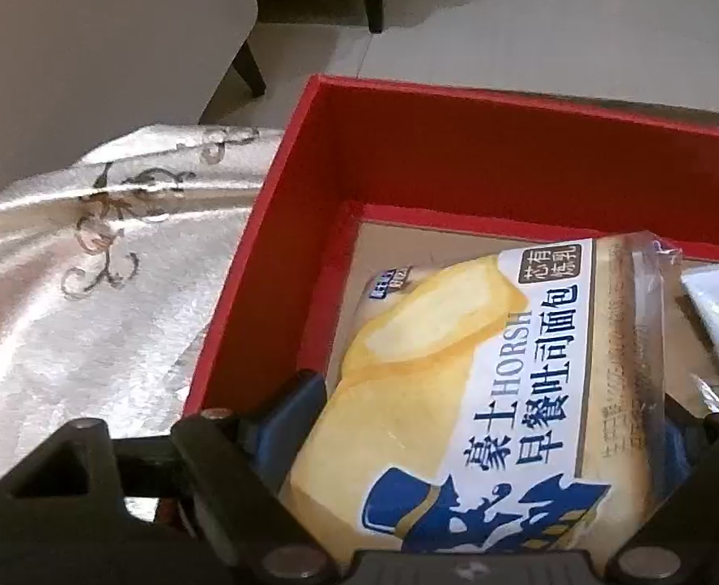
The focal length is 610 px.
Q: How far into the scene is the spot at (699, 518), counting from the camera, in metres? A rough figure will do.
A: 0.06
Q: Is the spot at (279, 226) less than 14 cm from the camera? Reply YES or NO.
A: NO
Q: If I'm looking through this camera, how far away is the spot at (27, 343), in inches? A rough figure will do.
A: 9
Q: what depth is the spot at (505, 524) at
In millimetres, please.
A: 105
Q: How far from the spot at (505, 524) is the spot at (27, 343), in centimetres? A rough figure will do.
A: 22
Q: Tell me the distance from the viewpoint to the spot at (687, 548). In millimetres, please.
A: 58
